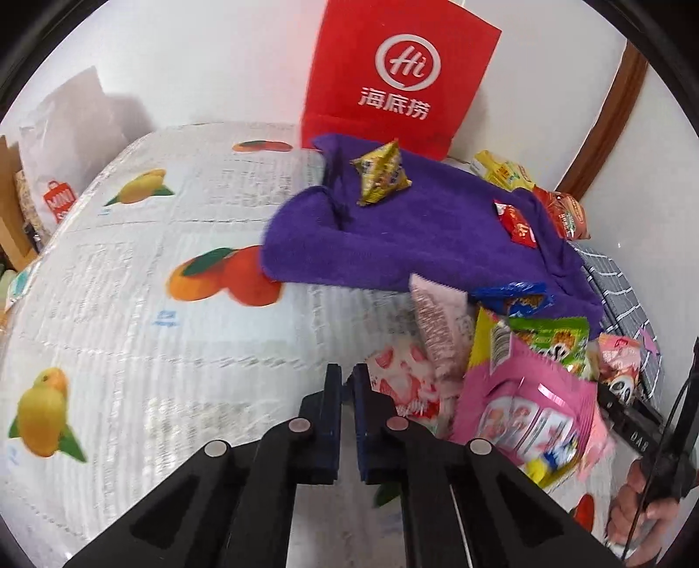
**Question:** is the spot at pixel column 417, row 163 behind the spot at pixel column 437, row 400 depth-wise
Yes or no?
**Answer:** yes

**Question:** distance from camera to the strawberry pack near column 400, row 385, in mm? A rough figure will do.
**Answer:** approximately 132 millimeters

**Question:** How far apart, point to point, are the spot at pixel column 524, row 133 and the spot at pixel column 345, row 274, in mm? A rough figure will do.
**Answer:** approximately 579 millimeters

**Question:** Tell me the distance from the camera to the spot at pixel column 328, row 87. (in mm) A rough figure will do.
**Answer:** approximately 251 millimeters

